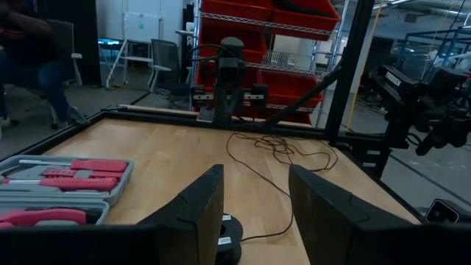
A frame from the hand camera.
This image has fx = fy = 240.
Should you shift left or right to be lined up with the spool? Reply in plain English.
Going by the photo, left.

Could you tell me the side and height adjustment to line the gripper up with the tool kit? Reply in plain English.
Needs 27.5 centimeters left and 14.5 centimeters down to point at the tool kit.

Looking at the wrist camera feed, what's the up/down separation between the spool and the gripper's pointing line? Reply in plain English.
16.2 centimeters down.

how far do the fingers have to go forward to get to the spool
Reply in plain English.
About 11.5 centimeters, forward only.

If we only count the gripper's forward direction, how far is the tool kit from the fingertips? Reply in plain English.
The tool kit: 20.7 centimeters.

